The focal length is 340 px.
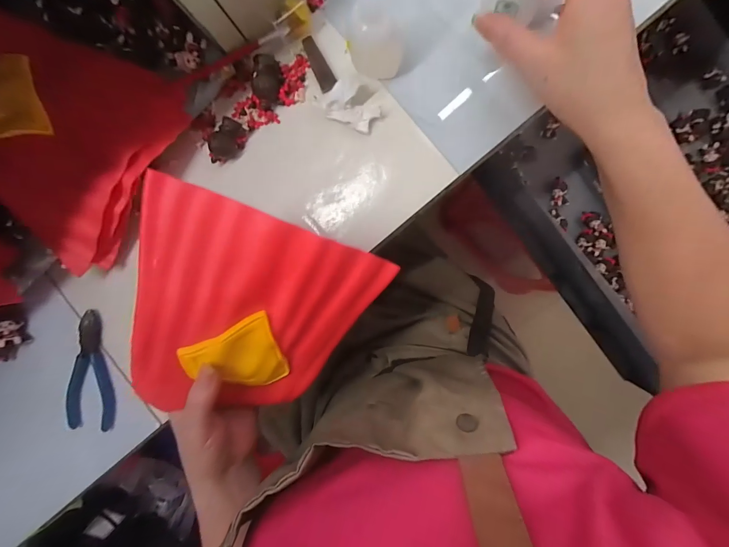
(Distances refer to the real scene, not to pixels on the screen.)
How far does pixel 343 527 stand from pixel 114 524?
22.67 inches

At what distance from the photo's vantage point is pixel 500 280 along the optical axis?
103.3cm

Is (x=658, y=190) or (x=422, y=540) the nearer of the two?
(x=422, y=540)

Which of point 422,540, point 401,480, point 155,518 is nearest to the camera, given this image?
point 422,540

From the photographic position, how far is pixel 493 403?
22.7cm

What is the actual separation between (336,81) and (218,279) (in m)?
0.209

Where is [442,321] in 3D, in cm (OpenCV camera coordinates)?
(10.5, 6.5, 45.4)

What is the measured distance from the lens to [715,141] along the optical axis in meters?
0.521

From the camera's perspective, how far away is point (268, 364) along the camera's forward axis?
10.87 inches

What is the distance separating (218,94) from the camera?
12.76 inches

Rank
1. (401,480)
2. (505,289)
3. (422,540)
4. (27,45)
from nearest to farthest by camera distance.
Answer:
(422,540) → (401,480) → (27,45) → (505,289)

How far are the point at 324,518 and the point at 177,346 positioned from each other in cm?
15.8

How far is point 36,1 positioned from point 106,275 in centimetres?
24.3

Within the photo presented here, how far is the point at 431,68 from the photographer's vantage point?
30.7 centimetres

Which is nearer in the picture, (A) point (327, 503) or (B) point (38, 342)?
(A) point (327, 503)

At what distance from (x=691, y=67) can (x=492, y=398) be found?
649mm

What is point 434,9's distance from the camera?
0.992ft

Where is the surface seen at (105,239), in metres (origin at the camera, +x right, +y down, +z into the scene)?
(-0.245, -0.032, 0.318)

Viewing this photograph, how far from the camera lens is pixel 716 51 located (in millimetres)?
502

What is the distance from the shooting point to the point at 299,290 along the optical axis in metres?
0.256

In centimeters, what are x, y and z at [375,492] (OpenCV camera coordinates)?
(0.7, 13.7, 21.1)

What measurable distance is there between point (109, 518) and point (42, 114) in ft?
1.974
